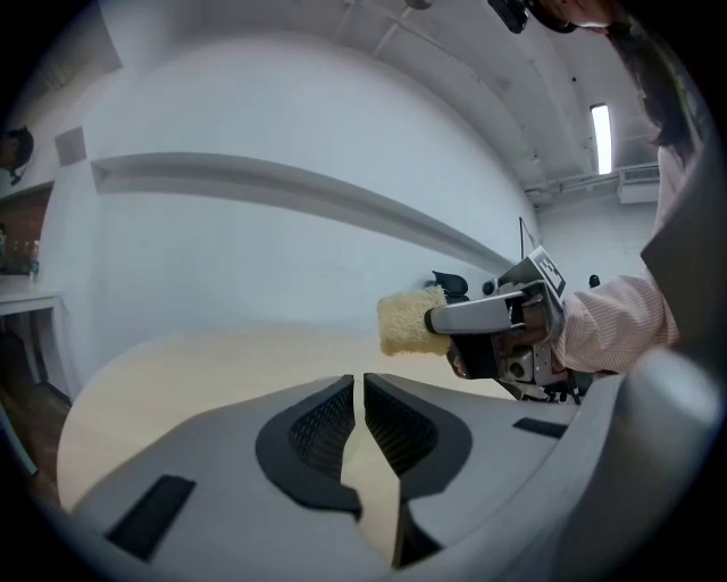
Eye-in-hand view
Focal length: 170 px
The estimated depth of pixel column 368, row 349 from the camera is 584 millimetres.
Comparing pixel column 392, row 180 with pixel column 417, row 334, the object at greater depth is pixel column 392, row 180.
Looking through the camera, pixel column 358, row 132 is about 731 millimetres away.
Of pixel column 471, row 209 and pixel column 258, row 274, the one nearer the lens is pixel column 258, row 274.
The z-distance from the camera to pixel column 377, row 294 is 971 millimetres.
